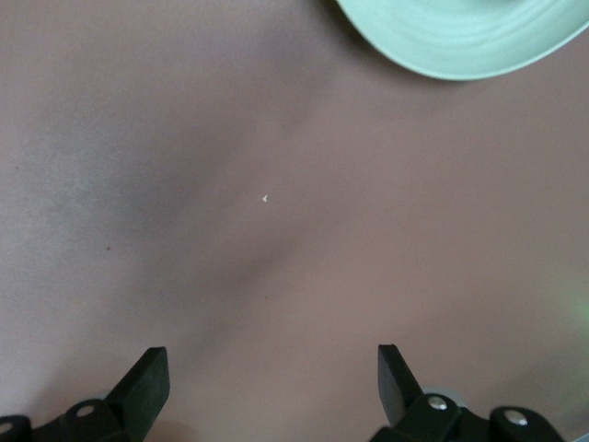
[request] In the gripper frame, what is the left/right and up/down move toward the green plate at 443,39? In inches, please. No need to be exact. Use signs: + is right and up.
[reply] 4, 7
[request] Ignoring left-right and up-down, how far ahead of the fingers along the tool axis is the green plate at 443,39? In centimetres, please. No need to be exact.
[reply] 8
